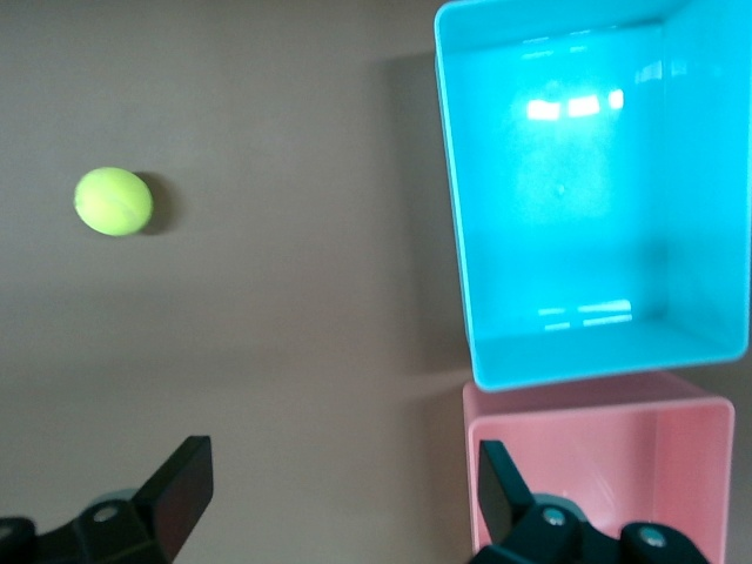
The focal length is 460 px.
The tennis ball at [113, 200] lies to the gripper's left.
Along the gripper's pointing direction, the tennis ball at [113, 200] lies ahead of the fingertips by 0.289 m.
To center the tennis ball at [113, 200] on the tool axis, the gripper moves 0.243 m left and 0.108 m up.
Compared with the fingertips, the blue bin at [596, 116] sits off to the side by 0.233 m right.
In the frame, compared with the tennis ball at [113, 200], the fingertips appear lower.
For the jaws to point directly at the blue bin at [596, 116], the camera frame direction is up.
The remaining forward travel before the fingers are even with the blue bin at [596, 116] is 0.313 m.
